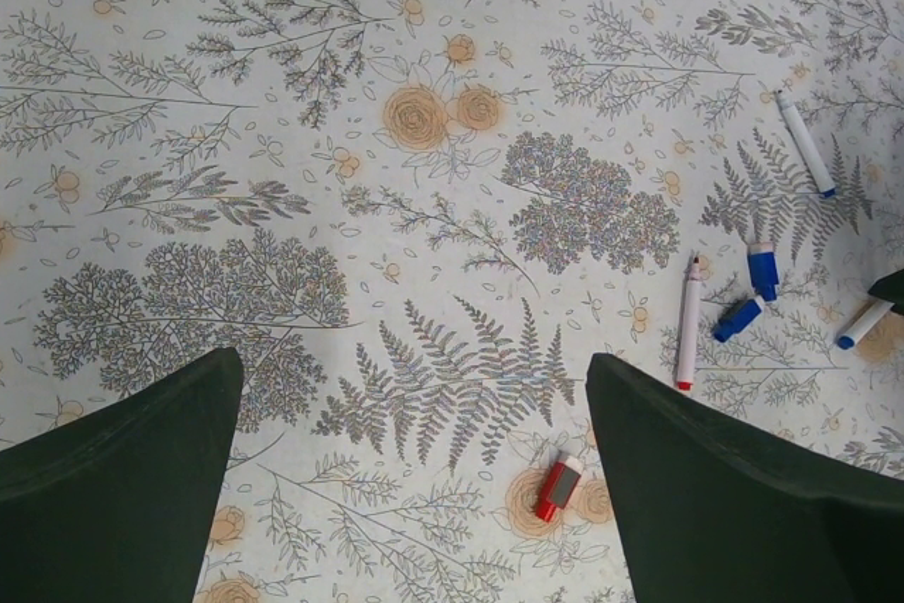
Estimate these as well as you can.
How far is the white pen near (791, 116) displaced sideways from the gripper fingers? Answer: Right by 26.4cm.
How far away is the red pen near (562, 479) from the hand's fingertips? Answer: 23.5cm.
would 10cm of forward travel leave the gripper short of the white pen near (791, 116) Answer: Yes.
